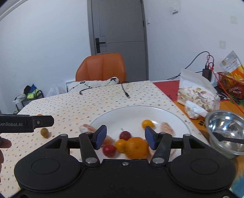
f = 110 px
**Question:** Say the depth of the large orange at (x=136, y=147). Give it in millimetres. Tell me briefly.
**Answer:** Roughly 170 mm.

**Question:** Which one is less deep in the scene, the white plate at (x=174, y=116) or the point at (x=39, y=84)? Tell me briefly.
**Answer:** The white plate at (x=174, y=116), it seems.

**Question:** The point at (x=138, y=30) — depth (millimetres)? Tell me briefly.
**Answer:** 1535 mm, roughly.

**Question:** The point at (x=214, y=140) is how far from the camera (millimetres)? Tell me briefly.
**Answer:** That's 146 mm.

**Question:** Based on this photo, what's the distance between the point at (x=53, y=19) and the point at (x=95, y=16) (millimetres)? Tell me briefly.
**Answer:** Looks like 686 mm.

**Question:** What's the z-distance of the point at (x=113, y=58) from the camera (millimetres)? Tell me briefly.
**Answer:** Approximately 905 mm.

